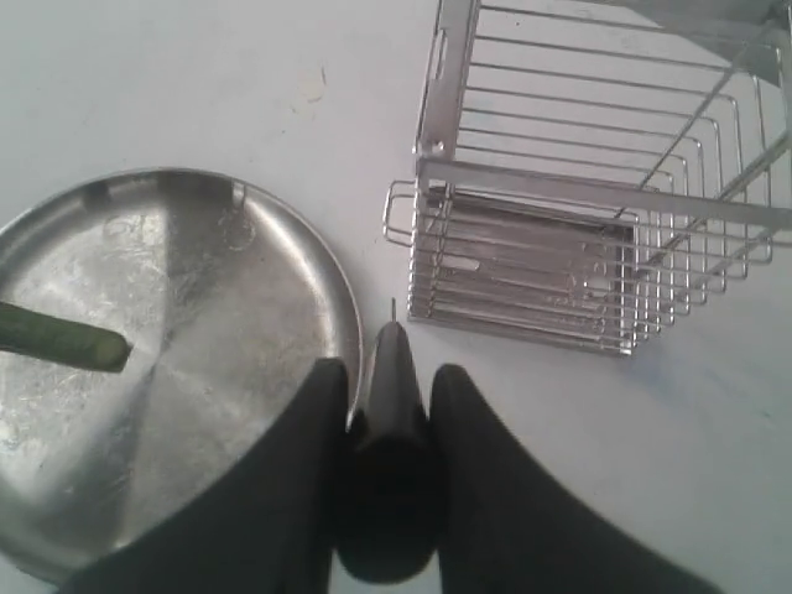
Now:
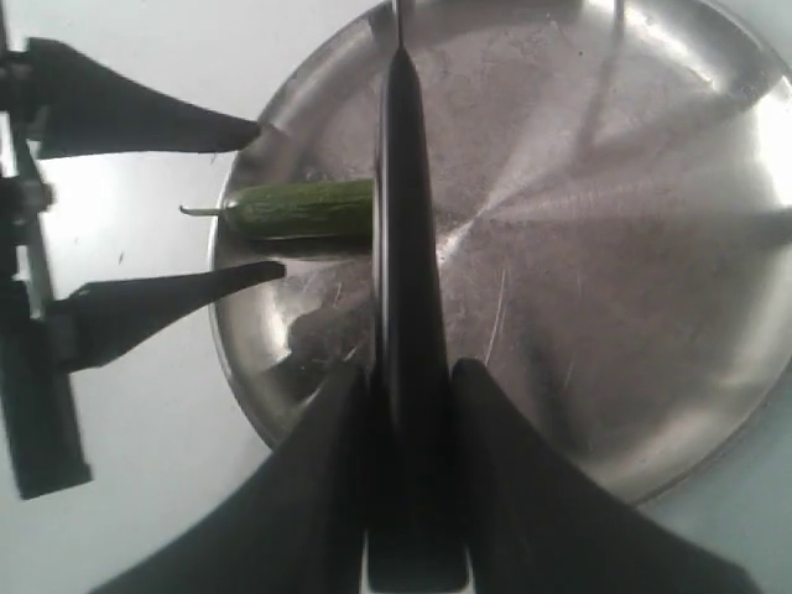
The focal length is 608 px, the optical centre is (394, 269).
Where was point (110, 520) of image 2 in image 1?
out of view
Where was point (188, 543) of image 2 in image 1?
on the gripper
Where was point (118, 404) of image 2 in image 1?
out of view
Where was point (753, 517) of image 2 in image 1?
out of view
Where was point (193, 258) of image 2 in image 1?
out of view
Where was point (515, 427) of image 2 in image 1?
on the gripper
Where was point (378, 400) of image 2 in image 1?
on the gripper
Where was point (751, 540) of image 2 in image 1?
out of view
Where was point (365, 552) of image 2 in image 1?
on the gripper
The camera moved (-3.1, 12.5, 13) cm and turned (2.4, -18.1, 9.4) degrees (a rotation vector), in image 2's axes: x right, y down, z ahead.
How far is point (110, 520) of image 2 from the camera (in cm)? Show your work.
Same point in image 1: out of view, so can't triangulate
Depth by eye ≈ 27.2 cm
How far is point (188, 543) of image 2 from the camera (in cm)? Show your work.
Same point in image 1: it moves with the camera, so can't triangulate
Depth by eye ≈ 6.4 cm
